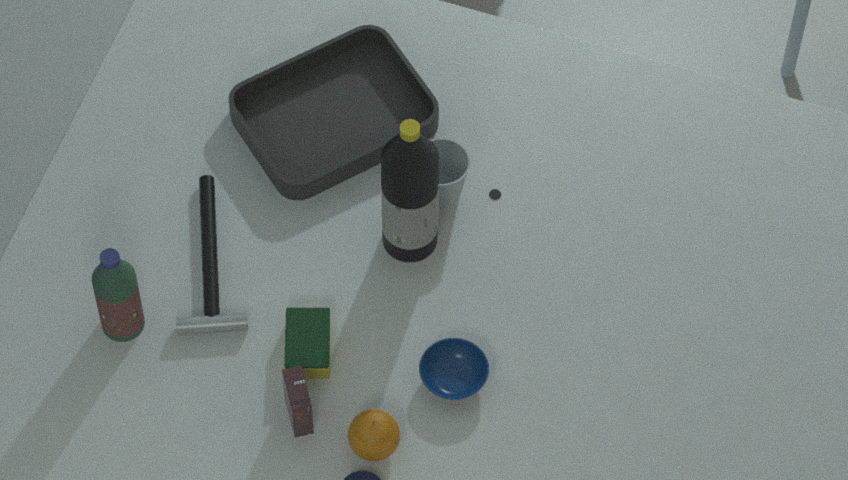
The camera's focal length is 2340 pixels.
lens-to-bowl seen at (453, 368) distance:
3.58 m.
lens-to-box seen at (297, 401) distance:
3.45 m.
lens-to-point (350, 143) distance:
3.80 m.
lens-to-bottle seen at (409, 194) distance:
3.52 m.
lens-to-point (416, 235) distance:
3.62 m.
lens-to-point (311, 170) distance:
3.77 m.
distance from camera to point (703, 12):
4.78 m.
